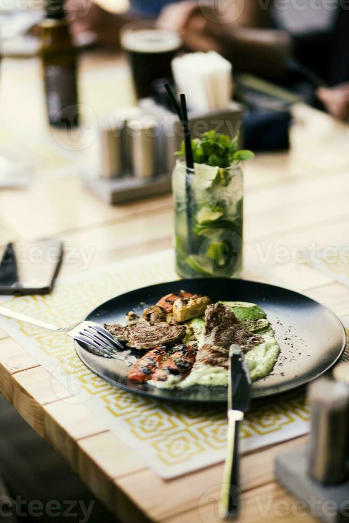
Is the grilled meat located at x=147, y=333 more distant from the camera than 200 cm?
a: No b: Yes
a
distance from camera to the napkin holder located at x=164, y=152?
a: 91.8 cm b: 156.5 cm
b
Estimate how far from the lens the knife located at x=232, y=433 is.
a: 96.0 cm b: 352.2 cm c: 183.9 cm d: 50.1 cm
a
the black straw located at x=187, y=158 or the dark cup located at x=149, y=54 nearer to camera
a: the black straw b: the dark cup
a
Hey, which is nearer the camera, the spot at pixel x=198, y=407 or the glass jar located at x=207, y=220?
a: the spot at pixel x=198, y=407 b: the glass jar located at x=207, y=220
a
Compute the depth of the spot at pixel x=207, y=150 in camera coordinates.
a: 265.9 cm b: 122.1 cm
b
